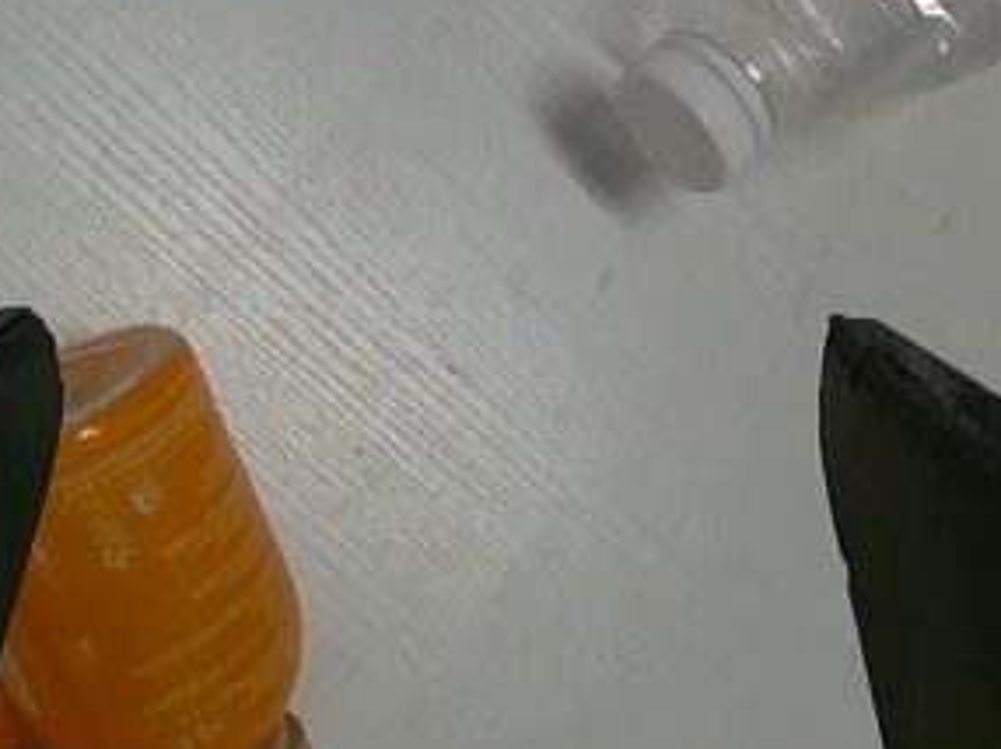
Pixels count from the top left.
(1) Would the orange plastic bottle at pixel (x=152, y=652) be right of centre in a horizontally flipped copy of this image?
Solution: yes
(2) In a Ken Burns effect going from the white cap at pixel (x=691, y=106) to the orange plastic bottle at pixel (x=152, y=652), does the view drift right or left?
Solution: left
